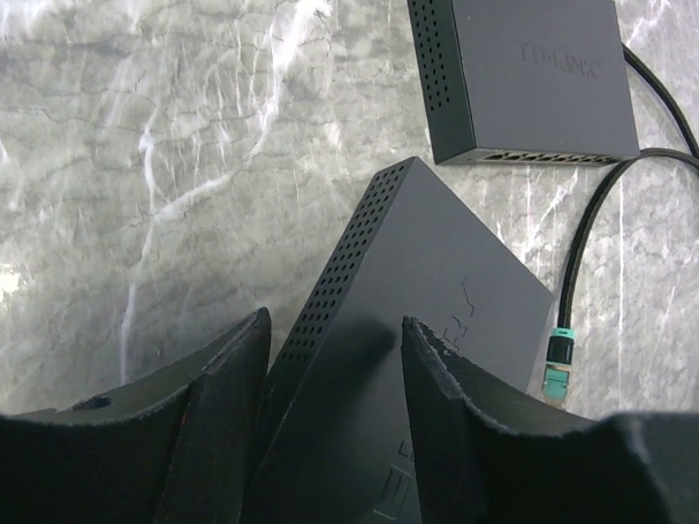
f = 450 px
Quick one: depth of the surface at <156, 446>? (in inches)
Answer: 2.6 in
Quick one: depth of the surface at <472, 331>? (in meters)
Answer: 0.176 m
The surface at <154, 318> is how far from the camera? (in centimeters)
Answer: 13.5 cm
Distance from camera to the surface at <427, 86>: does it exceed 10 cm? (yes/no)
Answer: Yes
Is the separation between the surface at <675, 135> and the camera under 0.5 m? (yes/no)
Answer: Yes
